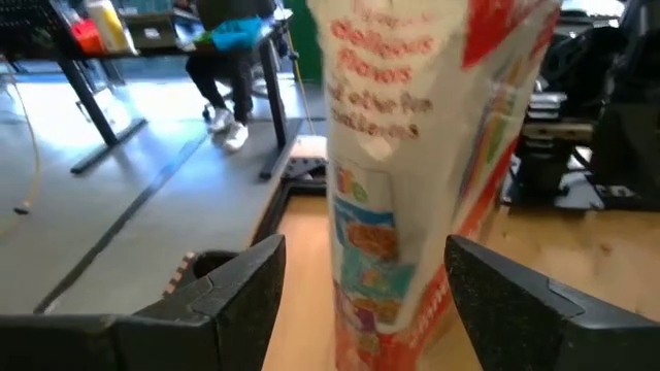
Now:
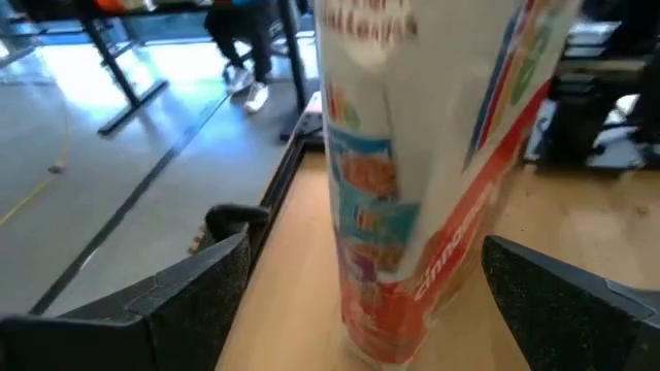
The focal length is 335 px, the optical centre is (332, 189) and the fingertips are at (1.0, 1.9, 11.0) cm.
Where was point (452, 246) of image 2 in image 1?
[441, 293]
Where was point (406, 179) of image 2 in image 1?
[405, 244]
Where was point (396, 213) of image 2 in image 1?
[396, 272]
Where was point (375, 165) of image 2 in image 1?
[379, 232]
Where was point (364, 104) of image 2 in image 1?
[371, 185]
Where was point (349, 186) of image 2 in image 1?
[353, 248]
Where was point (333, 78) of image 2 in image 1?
[344, 162]
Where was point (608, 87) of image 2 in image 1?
[567, 142]
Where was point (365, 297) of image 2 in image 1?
[363, 346]
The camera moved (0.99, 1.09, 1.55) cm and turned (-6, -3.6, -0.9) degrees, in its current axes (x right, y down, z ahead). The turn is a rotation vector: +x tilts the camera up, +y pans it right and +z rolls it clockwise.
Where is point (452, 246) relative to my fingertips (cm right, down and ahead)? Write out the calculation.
Match in image 1: (441, 293)
Lens distortion: small, but there's too little parallax to triangulate reliably
Depth by eye ~ 19.2 cm
Right of the camera = (x - centre x) * depth / focal length = (452 - 332) * 19.2 / 335 = 6.9 cm
Down from the camera = (y - centre y) * depth / focal length = (246 - 189) * 19.2 / 335 = 3.3 cm
Offset = (right, down, depth) - fingertips = (6.9, 3.3, 19.2) - (1.0, 1.9, 11.0) = (5.9, 1.4, 8.2) cm
Is that point where the fingertips would close? no
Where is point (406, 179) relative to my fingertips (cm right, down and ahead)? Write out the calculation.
Match in image 1: (405, 244)
Lens distortion: small
Without the rotation = (405, 244) rotated by (6, 3.6, 0.9) degrees = (426, 210)
Parallax in y = 210 - 179 = 31 px
Pixels from centre = 210 - 189 = 21 px
Depth = (focal length * move down - pixels from centre * move ahead) / parallax = (335 * 1.09 - 21 * 1.55) / 31 = (365.15 - 32.55) / 31 = 332.6 / 31 = 10.7 cm
Right of the camera = (x - centre x) * depth / focal length = (406 - 332) * 10.7 / 335 = 2.4 cm
Down from the camera = (y - centre y) * depth / focal length = (179 - 189) * 10.7 / 335 = -0.3 cm
Offset = (right, down, depth) - fingertips = (2.4, -0.3, 10.7) - (1.0, 1.9, 11.0) = (1.4, -2.2, -0.3) cm
Is that point where the fingertips would close? no
